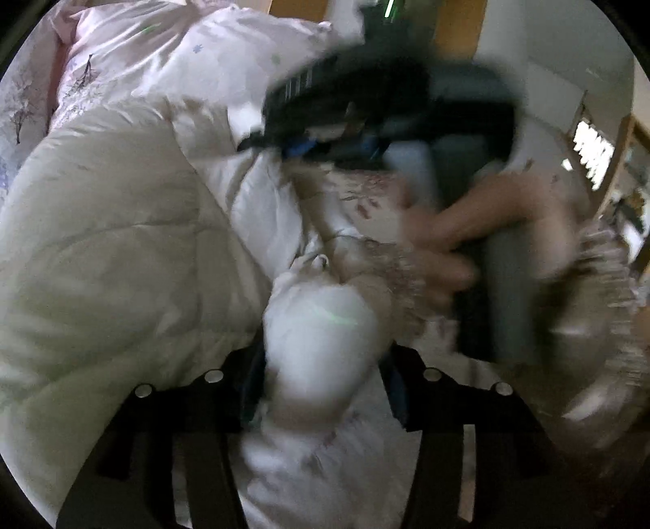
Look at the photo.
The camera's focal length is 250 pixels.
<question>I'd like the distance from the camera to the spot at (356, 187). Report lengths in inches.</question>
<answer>About 16.3 in.</answer>
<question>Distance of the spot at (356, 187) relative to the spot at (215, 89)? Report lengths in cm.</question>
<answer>Approximately 28.5 cm.</answer>
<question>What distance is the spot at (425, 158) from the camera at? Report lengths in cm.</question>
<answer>10.0 cm or so.</answer>
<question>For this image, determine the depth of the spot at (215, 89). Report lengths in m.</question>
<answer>Close to 0.271 m.</answer>
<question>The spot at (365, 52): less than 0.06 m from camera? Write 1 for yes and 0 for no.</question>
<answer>0</answer>
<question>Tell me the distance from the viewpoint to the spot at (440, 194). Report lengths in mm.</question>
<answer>Approximately 98 mm.</answer>
